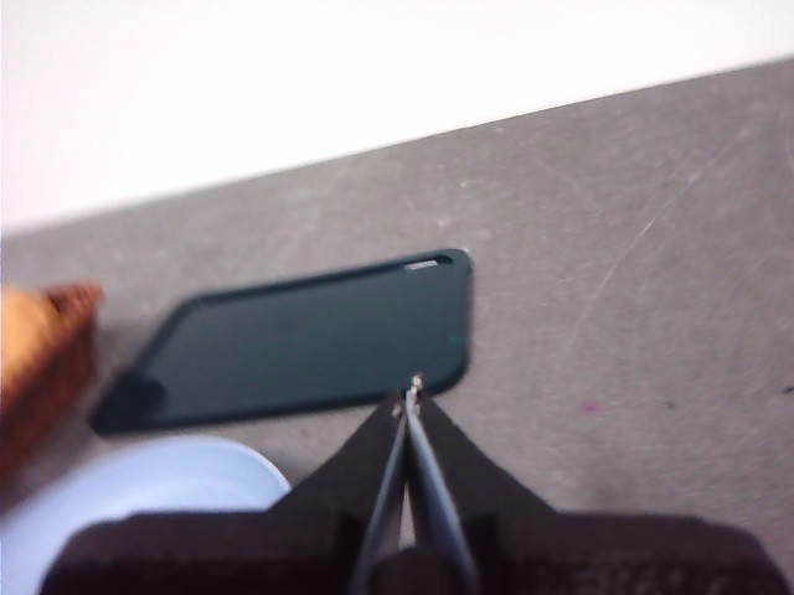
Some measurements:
the dark tray located at [298, 341] offset from the gripper tips along pointing direction:
264 mm
lateral correction for the dark tray located at [298, 341]:
left
